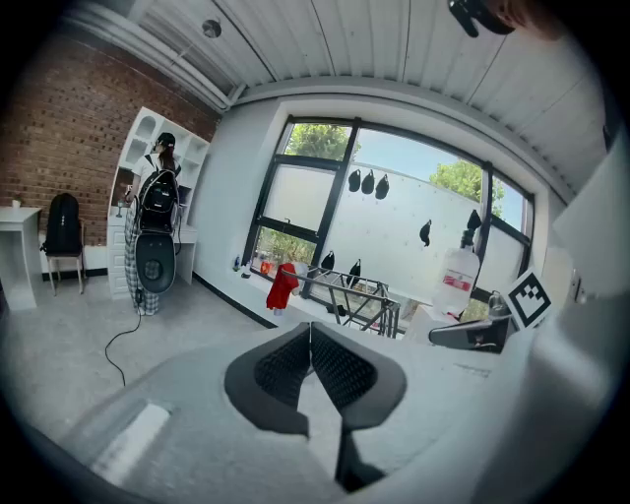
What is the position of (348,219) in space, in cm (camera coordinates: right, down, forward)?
(41.3, -33.7, 153.8)

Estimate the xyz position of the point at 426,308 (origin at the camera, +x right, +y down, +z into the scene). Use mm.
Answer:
(852, 425, 884)

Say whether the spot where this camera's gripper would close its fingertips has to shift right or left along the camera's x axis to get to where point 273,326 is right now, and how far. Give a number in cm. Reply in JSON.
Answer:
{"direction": "left", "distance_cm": 39.5}

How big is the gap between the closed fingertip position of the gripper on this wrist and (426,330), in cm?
108.4

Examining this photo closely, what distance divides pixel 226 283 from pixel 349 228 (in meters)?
1.547

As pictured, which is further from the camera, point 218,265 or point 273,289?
point 218,265

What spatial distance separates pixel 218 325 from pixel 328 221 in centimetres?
152.0

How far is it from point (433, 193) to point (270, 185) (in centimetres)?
188.1

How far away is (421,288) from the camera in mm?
1325

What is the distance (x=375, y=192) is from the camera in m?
1.429

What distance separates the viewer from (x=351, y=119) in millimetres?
1419

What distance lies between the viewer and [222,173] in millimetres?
1621

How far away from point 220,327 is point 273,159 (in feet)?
6.500

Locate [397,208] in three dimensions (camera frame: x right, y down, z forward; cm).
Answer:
(89.9, -43.9, 138.0)

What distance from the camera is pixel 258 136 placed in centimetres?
145.3

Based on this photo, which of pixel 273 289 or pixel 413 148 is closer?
pixel 273 289

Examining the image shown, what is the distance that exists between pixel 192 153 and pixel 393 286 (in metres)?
2.872

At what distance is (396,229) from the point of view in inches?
54.90

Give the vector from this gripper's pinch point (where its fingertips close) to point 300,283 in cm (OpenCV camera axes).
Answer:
(-8.1, 20.6, 102.3)

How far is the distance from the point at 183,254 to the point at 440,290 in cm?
271.8

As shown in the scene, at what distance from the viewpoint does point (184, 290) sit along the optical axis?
1478mm

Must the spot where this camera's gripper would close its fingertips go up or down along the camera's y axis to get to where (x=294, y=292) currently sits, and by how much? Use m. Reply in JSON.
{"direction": "down", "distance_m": 0.282}

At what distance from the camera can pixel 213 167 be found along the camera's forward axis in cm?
168.5

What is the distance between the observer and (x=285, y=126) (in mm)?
1610

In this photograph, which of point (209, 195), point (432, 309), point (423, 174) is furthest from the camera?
point (209, 195)

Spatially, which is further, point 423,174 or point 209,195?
point 209,195

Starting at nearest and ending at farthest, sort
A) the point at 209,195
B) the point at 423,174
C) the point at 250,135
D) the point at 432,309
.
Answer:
the point at 432,309
the point at 423,174
the point at 250,135
the point at 209,195
